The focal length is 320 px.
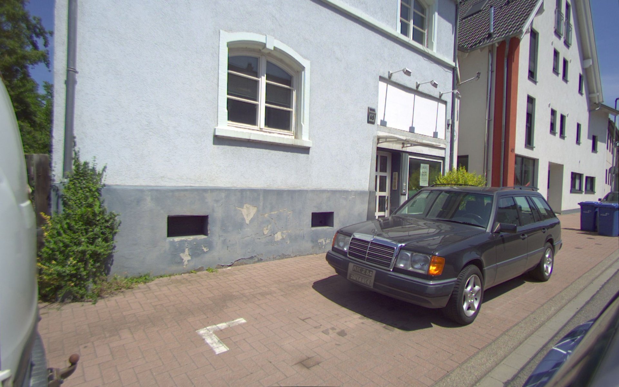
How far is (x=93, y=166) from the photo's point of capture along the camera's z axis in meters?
4.06

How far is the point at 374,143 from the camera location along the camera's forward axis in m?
7.40

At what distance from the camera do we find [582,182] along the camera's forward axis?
20365 millimetres

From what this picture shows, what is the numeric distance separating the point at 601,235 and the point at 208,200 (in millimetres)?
12440

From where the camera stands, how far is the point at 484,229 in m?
3.96

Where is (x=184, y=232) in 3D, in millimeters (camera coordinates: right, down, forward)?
(-1864, 630, 4923)

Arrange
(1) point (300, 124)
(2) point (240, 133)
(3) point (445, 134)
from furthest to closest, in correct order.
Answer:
(3) point (445, 134)
(1) point (300, 124)
(2) point (240, 133)

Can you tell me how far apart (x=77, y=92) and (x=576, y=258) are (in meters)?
9.43

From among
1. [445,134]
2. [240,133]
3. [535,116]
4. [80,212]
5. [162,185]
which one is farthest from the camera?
[535,116]

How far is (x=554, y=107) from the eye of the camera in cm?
1605

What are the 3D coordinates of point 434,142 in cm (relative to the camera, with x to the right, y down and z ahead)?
(361, -129, 895)

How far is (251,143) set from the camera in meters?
5.41

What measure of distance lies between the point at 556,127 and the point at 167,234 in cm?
1935

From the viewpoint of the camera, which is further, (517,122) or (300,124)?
(517,122)

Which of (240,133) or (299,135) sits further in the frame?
(299,135)

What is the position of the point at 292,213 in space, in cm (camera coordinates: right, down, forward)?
(-24, 43, 592)

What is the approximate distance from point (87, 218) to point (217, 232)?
5.65ft

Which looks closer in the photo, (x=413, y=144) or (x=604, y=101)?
(x=413, y=144)

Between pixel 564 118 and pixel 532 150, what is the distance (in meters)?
5.53

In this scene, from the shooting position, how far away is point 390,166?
8.37 metres

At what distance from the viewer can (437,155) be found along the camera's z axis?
30.1ft

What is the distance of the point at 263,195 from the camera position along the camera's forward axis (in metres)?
5.50

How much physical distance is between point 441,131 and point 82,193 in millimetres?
8713
